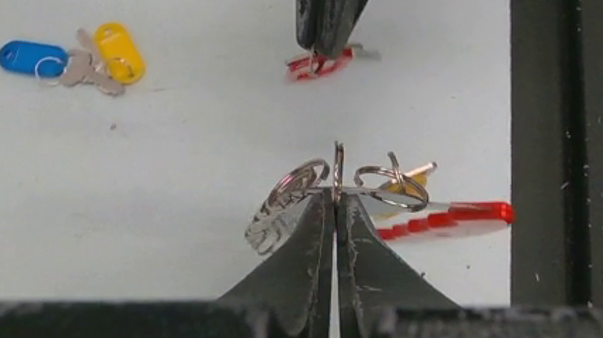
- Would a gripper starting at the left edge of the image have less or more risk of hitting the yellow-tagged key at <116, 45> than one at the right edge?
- more
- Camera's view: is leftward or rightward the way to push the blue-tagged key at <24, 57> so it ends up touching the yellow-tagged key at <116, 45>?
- rightward
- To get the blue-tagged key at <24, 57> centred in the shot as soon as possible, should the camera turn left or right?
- left
